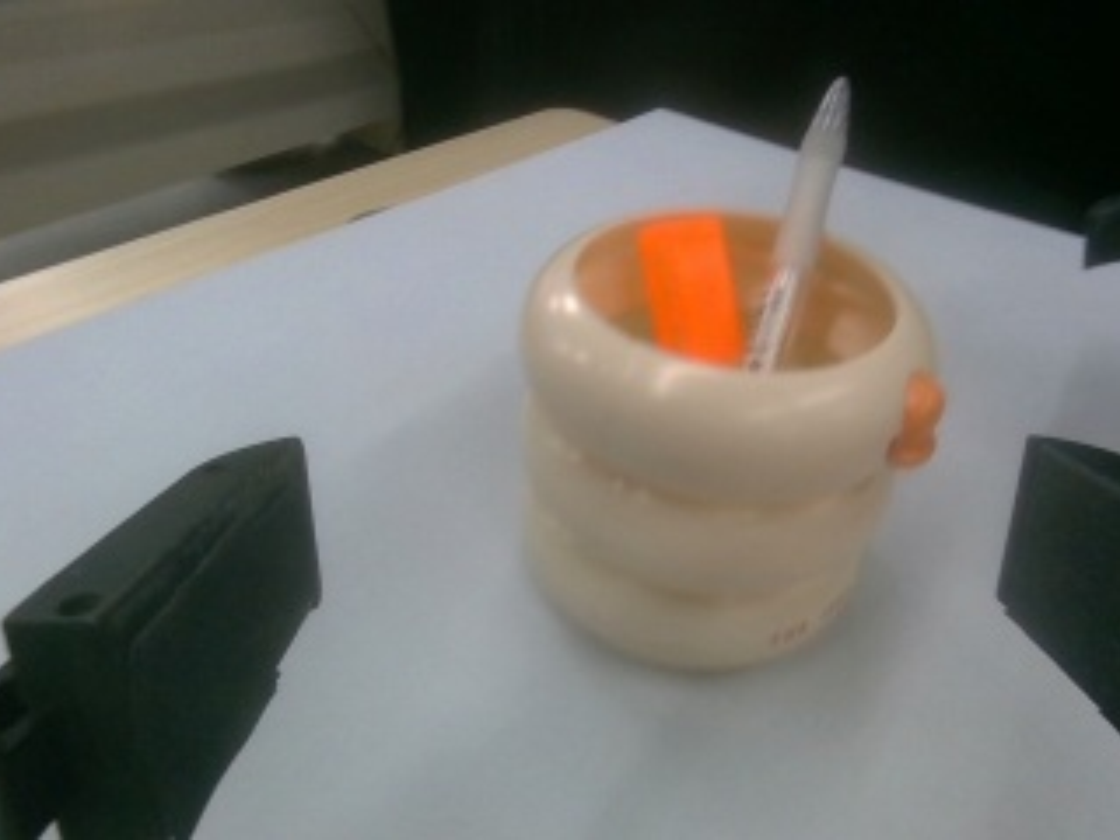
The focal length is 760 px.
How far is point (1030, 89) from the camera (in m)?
0.71
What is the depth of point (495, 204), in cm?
43.5
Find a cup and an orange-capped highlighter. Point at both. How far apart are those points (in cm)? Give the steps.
Cup: at (712, 467), depth ~ 15.9 cm
Orange-capped highlighter: at (680, 239), depth ~ 20.5 cm
Difference in the image plane ~ 5.9 cm
Depth difference = 20.5 - 15.9 = 4.6 cm
Distance = sqrt(difference in the image plane**2 + depth difference**2) = sqrt(5.9**2 + 4.6**2) = 7.5 cm
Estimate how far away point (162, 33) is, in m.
1.28
